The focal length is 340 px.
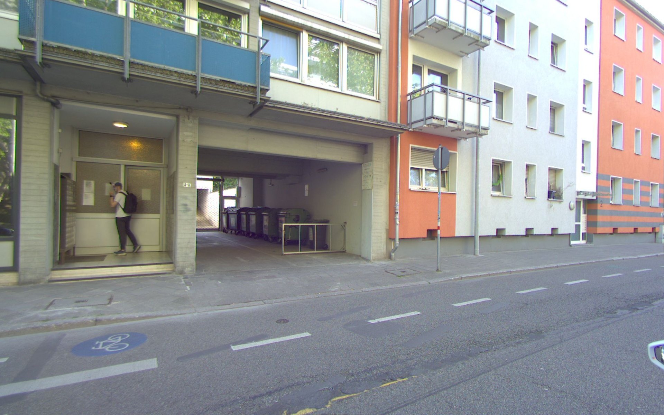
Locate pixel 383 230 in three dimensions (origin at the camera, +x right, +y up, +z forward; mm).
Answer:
(1491, -595, 10323)

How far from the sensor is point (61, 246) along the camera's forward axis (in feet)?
23.3

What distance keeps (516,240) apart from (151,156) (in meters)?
13.4

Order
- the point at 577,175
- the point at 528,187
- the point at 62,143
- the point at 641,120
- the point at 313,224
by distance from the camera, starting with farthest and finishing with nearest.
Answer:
the point at 641,120
the point at 577,175
the point at 528,187
the point at 313,224
the point at 62,143

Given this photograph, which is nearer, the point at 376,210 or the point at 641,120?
the point at 376,210

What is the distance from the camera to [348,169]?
11374 millimetres

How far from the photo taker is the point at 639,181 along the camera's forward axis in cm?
1947

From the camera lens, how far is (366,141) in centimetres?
1013

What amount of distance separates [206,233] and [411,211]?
1115 centimetres

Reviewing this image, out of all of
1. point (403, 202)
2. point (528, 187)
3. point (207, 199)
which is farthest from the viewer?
point (207, 199)

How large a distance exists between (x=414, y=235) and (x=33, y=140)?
377 inches

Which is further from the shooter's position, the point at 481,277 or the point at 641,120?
the point at 641,120

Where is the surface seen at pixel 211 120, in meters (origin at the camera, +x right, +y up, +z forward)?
(-2.97, 2.07, 8.22)

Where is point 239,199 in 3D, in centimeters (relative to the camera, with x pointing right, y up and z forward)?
(-589, 63, 2113)

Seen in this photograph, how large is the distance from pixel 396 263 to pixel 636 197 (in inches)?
723

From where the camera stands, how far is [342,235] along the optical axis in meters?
11.6

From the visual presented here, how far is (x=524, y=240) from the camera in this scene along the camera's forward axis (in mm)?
14134

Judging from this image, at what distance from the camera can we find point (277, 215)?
13954 millimetres

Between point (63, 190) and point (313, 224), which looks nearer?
point (63, 190)

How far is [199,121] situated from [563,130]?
15.3 metres

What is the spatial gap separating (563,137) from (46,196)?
1817cm

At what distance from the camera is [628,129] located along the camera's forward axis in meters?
18.6

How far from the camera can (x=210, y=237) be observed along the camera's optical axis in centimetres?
1518
